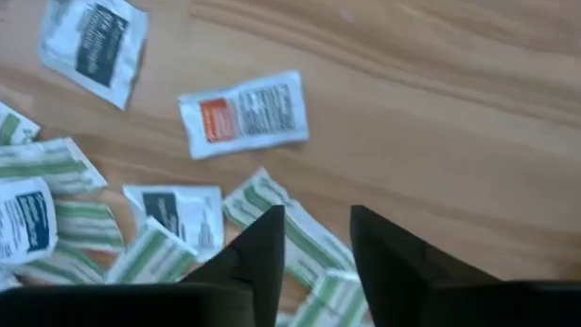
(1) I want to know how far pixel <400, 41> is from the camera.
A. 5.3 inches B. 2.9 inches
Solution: A. 5.3 inches
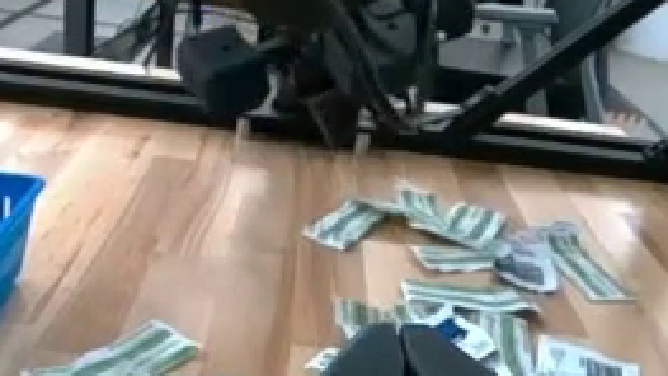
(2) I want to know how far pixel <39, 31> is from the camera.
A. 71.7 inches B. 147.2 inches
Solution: B. 147.2 inches
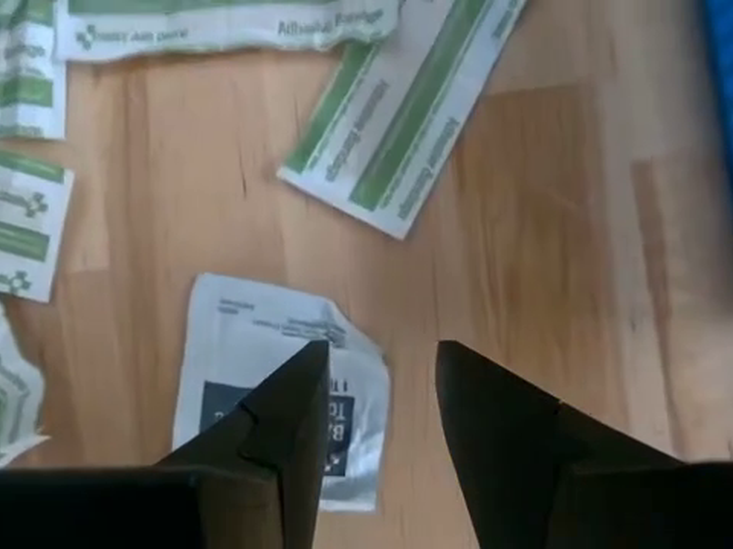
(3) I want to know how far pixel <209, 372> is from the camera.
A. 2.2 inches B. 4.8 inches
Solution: B. 4.8 inches
